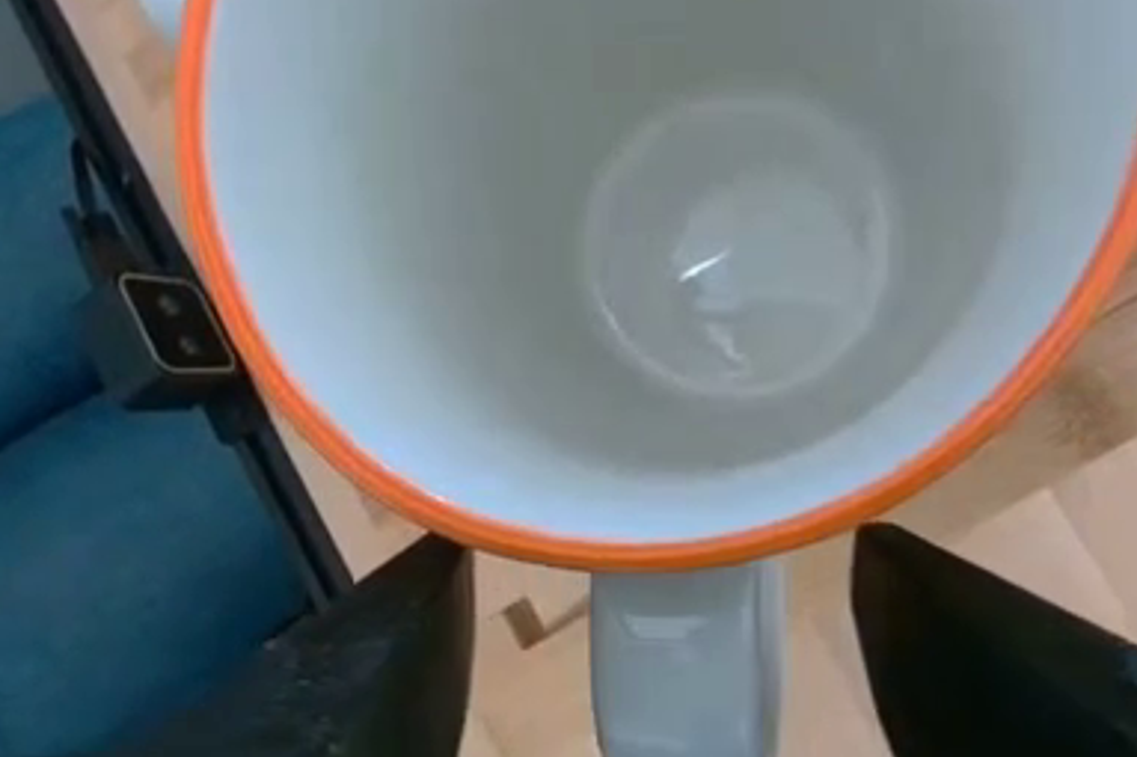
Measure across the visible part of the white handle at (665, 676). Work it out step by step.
True size ≈ 1.9 cm
Endpoints: (595, 676), (782, 676)
Size in the image = 782 − 595 = 187 px
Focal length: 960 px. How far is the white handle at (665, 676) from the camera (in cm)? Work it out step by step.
Depth = focal length × true size / size in the image = 960 × 1.9 / 187 = 9.8 cm
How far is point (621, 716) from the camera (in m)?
0.09
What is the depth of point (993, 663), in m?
0.08
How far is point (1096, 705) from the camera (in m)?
0.07
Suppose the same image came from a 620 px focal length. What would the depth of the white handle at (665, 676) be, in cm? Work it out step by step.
Depth = focal length × true size / size in the image = 620 × 1.9 / 187 = 6.3 cm
